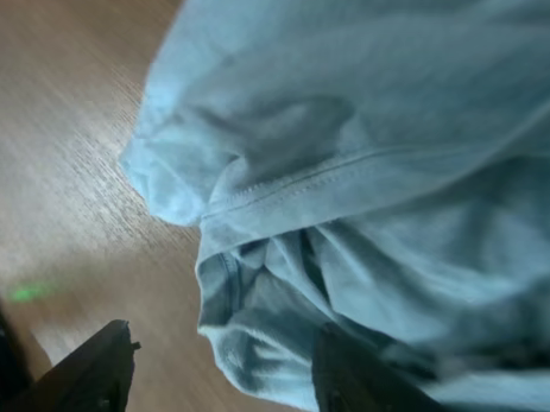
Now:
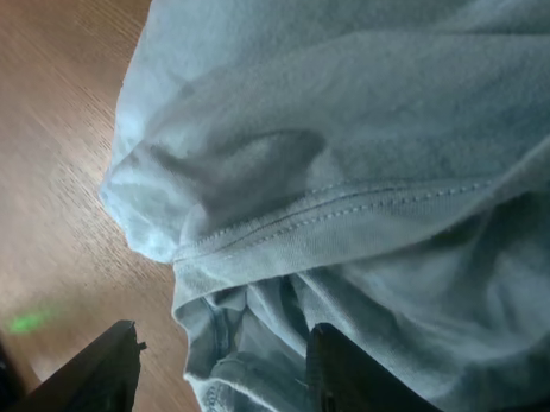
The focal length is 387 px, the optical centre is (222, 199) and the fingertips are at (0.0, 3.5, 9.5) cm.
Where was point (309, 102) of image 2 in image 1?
[345, 73]
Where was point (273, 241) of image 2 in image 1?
[302, 196]
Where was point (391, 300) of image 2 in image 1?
[401, 253]
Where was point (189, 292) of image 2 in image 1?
[215, 246]
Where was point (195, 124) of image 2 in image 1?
[239, 87]
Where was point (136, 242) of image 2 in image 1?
[157, 206]
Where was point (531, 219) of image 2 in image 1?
[525, 179]
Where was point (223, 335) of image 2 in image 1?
[235, 295]
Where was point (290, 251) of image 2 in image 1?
[317, 204]
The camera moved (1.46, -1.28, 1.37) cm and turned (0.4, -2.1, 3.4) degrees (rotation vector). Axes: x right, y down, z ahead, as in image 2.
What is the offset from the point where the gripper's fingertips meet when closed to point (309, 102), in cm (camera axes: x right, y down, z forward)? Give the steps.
In image 1: (345, 73)
Lens distortion: small
Without the rotation = (345, 73) rotated by (-0.4, 2.1, -3.4) degrees = (353, 67)
Parallax in x = 353 − 309 = 44 px
Pixels from centre = 353 − 222 = 131 px
Depth = (focal length × move right − pixels from centre × move ahead) / parallax = (387 × 1.46 − 131 × 1.37) / 44 = (565.02 − 179.47) / 44 = 385.55 / 44 = 8.8 cm
Right of the camera = (x − centre x) × depth / focal length = (309 − 222) × 8.8 / 387 = 2.0 cm
Down from the camera = (y − centre y) × depth / focal length = (102 − 199) × 8.8 / 387 = -2.2 cm
Offset = (right, down, depth) − fingertips = (2.0, -2.2, 8.8) − (0.0, 3.5, 9.5) = (2.0, -5.7, -0.7) cm
Would the fingertips close on that exact spot? no
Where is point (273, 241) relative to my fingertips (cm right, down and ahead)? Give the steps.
In image 1: (302, 196)
Lens distortion: small
Without the rotation = (302, 196) rotated by (-0.4, 2.1, -3.4) degrees = (317, 193)
Parallax in y = 193 − 241 = -48 px
Pixels from centre = 193 − 199 = -6 px
Depth = (focal length × move down − pixels from centre × move ahead) / parallax = (387 × (-1.28) − (-6) × 1.37) / (-48) = (-495.36 − (-8.22)) / (-48) = -487.14 / (-48) = 10.1 cm
Right of the camera = (x − centre x) × depth / focal length = (273 − 222) × 10.1 / 387 = 1.3 cm
Down from the camera = (y − centre y) × depth / focal length = (241 − 199) × 10.1 / 387 = 1.1 cm
Offset = (right, down, depth) − fingertips = (1.3, 1.1, 10.1) − (0.0, 3.5, 9.5) = (1.3, -2.4, 0.6) cm
Would the fingertips close on that exact spot? no
